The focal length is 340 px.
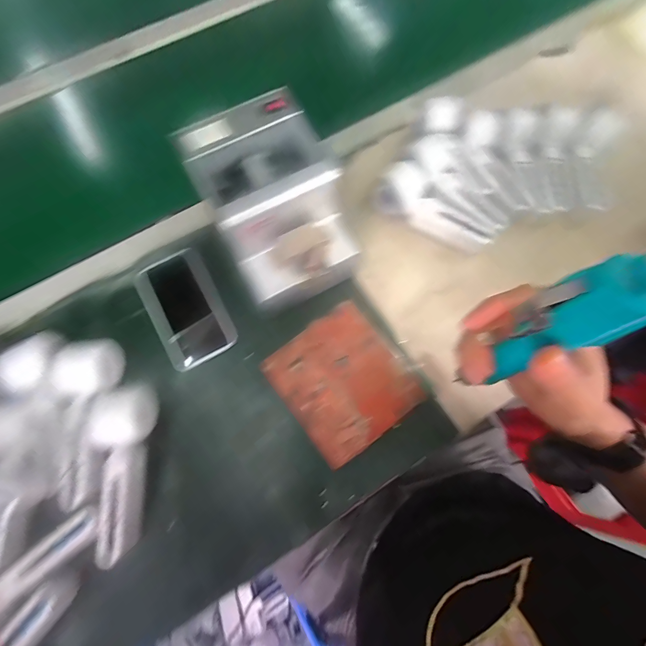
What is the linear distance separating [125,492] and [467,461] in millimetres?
478

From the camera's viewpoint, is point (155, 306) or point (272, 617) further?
point (272, 617)

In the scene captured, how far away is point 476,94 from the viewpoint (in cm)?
57.8

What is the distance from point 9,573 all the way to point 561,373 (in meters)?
0.492

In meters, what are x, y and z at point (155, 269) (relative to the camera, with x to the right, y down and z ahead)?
(-0.217, -0.070, 0.436)

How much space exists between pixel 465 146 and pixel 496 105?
201 millimetres

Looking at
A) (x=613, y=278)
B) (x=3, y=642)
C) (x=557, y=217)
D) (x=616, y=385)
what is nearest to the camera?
(x=613, y=278)

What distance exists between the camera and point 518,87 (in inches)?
21.96

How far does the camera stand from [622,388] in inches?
28.54

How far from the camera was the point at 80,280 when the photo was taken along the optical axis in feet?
1.530

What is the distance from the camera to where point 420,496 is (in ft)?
1.643

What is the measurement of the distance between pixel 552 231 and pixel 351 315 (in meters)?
0.299

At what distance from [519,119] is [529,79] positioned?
177 millimetres

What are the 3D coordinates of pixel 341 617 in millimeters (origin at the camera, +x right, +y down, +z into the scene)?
(26, 400, 459)

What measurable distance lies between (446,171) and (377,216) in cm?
10.6

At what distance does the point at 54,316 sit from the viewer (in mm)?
426

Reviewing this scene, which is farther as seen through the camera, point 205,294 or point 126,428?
point 205,294

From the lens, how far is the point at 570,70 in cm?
54.4

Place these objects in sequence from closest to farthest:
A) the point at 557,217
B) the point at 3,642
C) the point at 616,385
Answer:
the point at 3,642 → the point at 557,217 → the point at 616,385

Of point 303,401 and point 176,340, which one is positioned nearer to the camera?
point 303,401

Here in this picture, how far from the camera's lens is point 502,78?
0.559 metres

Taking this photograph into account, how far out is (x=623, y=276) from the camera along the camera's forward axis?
0.159 metres

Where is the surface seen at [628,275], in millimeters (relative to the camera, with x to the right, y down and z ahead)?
(144, -22, 159)
